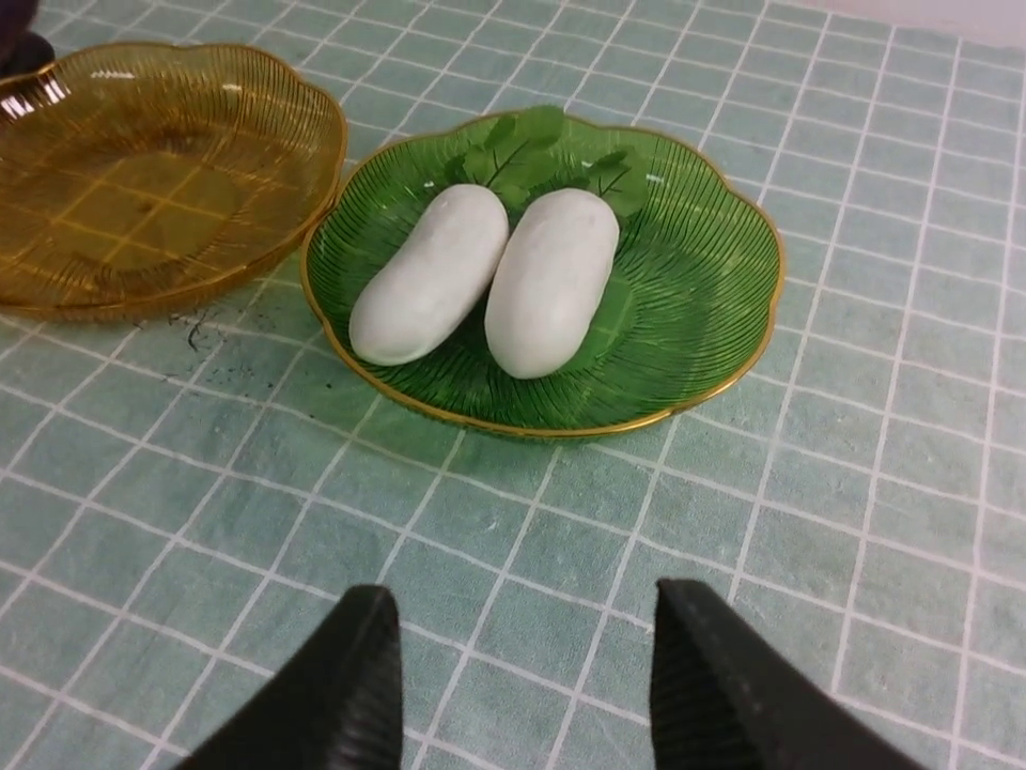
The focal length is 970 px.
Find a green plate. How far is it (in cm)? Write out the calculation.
Location: (683, 322)
Opposite edges: (322, 221), (772, 330)
Apparent size = sqrt((772 - 322)**2 + (330 - 221)**2) = 463 px
True size ~ 24.8 cm
Depth = focal length * true size / apparent size = 970 * 24.8 / 463 = 52.0 cm
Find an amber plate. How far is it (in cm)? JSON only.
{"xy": [122, 183], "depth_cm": 61.3}
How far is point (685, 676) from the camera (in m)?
0.101
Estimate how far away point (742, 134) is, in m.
0.656
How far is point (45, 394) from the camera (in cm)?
50.1
